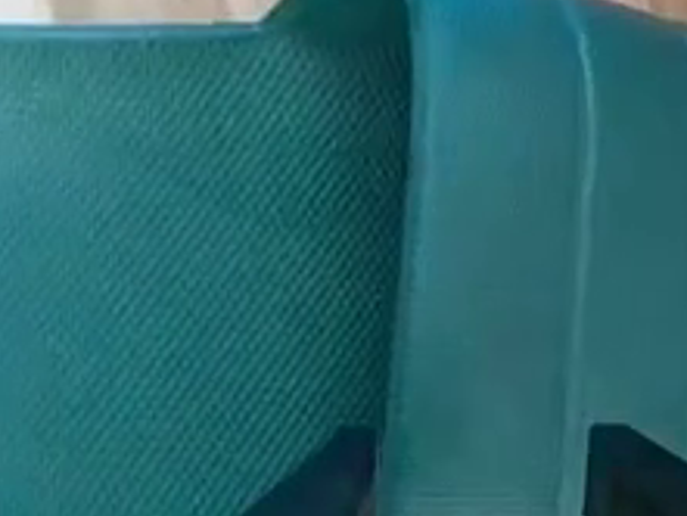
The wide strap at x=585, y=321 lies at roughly 123 millimeters from the camera.
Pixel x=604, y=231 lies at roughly 125 millimeters from the camera.
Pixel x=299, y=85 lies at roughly 138 millimeters from the camera.
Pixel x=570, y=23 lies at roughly 129 millimeters from the camera.
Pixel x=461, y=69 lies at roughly 119 millimeters from the camera.
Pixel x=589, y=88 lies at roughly 126 millimeters from the camera.
